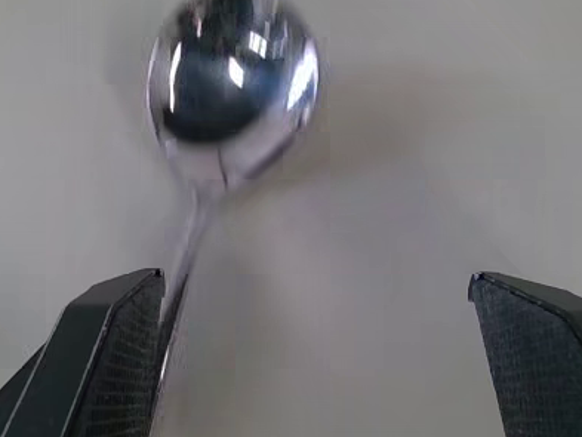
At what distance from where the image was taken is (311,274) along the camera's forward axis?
0.13m

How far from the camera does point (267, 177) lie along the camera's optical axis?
0.475 ft

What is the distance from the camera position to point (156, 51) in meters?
0.14

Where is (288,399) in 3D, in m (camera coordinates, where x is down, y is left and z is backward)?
(0.035, 0.001, -0.113)

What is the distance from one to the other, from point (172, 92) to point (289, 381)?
0.07 meters

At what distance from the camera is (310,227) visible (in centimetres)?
14.0

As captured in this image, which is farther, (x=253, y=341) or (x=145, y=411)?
(x=253, y=341)

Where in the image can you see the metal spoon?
(225, 82)

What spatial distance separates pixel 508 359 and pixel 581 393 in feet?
0.07

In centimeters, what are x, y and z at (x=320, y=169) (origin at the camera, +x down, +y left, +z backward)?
(-1.2, -0.7, -14.7)

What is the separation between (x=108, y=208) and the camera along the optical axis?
13.6 cm

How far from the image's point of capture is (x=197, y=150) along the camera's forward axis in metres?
0.14

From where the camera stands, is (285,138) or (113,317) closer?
(113,317)

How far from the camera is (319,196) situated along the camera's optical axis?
14.4 cm

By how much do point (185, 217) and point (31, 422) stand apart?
8.3cm

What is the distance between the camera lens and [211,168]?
0.14m

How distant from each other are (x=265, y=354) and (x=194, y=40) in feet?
0.25
